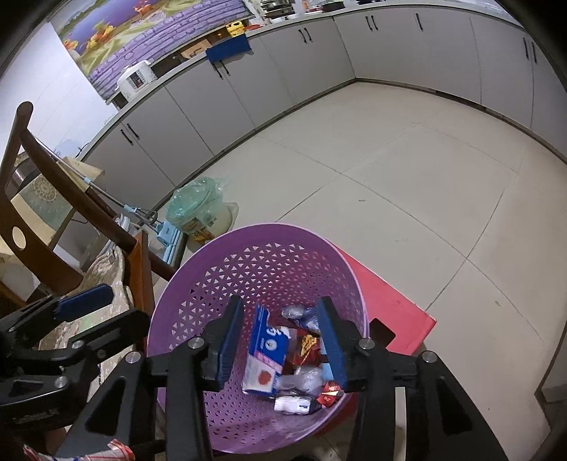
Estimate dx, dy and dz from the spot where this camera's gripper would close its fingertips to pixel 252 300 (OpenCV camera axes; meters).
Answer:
(-0.041, 0.045, 0.181)

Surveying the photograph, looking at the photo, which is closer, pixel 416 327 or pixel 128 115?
pixel 416 327

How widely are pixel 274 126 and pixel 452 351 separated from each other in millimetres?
1651

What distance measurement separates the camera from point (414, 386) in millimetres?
60

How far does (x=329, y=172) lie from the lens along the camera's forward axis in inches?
35.66

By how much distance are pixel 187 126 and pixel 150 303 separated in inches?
55.09

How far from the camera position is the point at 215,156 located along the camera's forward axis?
1.471 m

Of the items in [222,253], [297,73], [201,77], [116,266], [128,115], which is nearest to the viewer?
[222,253]

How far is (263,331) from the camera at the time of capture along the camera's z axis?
273 mm

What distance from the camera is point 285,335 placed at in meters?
0.287

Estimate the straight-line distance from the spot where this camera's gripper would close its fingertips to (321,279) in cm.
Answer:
12.9

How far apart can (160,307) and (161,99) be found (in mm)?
1436

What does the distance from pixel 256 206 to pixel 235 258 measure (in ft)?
2.404

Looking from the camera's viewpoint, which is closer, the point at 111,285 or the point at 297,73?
the point at 111,285

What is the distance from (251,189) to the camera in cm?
106.7

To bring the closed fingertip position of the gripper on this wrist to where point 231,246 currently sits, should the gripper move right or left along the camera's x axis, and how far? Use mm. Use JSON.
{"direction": "left", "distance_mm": 56}

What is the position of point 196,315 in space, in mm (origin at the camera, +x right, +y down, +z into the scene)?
(-104, 89, 249)

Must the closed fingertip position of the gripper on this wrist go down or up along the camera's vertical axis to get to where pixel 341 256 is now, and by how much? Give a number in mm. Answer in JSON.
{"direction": "up", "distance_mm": 27}

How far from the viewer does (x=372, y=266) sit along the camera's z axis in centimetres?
58.6

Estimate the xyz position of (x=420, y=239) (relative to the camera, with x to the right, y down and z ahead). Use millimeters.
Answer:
(425, -14, 559)

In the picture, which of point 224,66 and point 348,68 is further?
point 348,68

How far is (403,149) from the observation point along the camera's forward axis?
0.804 metres

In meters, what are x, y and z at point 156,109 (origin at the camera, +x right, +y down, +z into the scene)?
(-0.794, -0.874, 1.042)

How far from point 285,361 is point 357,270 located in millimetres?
229

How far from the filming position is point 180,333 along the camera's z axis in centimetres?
22.3

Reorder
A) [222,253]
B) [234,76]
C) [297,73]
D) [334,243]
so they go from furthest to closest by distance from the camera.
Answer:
[297,73]
[234,76]
[334,243]
[222,253]

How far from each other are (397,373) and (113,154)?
165.3cm
